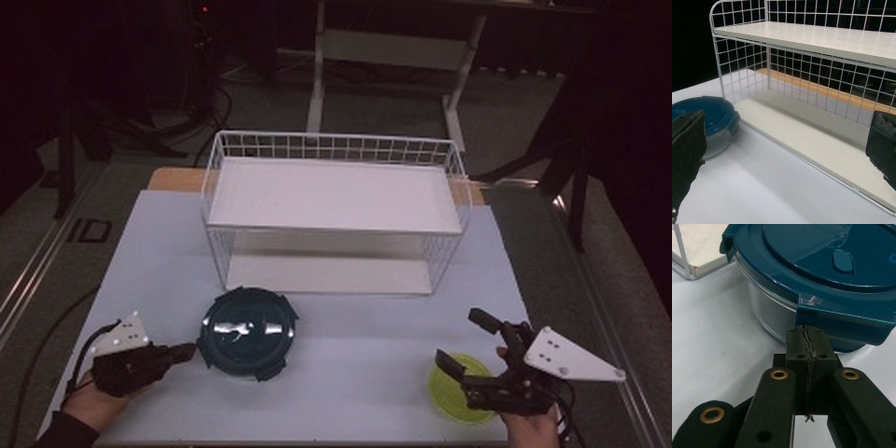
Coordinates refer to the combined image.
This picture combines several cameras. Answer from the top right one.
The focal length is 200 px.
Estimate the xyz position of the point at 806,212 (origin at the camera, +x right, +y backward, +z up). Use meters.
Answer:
(0.029, -0.280, -0.137)

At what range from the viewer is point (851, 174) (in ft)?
1.058

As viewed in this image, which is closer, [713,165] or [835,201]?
[835,201]

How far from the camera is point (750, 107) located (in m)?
0.496

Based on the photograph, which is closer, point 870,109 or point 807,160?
point 807,160

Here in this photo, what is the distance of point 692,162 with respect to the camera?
7.7 cm

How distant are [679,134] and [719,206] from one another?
0.252 m

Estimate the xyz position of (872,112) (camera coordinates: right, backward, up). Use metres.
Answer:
(0.206, -0.496, -0.001)

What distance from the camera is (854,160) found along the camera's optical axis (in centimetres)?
34.8

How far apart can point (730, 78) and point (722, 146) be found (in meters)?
0.394

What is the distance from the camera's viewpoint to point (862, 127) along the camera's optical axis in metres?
0.430

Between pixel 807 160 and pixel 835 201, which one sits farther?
pixel 807 160

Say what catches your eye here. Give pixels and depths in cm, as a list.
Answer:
- container (712, 110): 38.9 cm

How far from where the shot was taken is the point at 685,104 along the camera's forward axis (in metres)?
0.400

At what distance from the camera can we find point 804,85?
636 mm

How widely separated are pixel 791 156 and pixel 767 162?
4.6 cm

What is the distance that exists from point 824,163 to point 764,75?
459 millimetres

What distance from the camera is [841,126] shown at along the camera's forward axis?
0.433 m
